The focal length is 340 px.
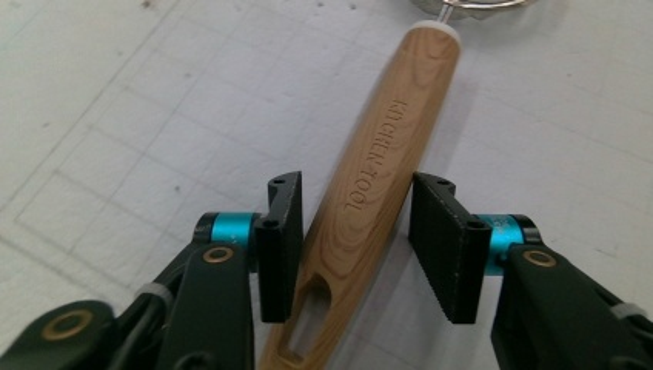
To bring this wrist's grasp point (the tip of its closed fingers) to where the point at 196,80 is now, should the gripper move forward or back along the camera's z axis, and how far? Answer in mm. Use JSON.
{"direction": "forward", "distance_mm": 19}

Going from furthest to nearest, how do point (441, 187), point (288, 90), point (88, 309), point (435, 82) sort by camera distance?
point (288, 90) > point (435, 82) > point (441, 187) > point (88, 309)

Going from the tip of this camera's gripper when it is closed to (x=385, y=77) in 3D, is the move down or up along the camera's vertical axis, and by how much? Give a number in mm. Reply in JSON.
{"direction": "up", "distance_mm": 44}

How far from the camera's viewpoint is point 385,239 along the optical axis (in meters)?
0.094

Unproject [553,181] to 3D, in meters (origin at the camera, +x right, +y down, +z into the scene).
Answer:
(0.081, -0.001, 0.118)

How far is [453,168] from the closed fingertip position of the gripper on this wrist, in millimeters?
39

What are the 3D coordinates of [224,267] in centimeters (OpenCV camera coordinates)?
(-1.9, 1.5, 6.2)

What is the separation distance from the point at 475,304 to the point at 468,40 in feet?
0.368

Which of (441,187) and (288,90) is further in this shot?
(288,90)

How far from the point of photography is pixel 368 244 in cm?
9.7

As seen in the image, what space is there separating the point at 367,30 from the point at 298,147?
0.202 feet

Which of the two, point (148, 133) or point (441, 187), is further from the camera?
point (148, 133)

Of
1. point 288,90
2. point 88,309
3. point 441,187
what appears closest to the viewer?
point 88,309

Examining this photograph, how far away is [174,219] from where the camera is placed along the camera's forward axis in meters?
0.114

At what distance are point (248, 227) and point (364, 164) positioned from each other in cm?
4.2

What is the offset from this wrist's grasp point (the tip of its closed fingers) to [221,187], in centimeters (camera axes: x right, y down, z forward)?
(-4.7, -0.7, 0.4)

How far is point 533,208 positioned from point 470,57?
6.5 cm

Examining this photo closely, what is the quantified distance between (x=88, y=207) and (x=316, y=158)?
0.266 feet

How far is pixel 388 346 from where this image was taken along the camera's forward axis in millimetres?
101

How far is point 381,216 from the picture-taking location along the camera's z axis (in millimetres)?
97

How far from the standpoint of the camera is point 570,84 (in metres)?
0.132

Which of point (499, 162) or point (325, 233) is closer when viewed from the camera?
point (325, 233)

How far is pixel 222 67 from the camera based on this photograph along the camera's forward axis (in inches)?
5.31

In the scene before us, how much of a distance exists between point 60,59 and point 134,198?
73mm

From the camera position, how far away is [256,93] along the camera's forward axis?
131mm

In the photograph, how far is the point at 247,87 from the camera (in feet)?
0.431

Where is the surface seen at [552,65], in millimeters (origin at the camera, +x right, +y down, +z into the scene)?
(92, -49, 135)
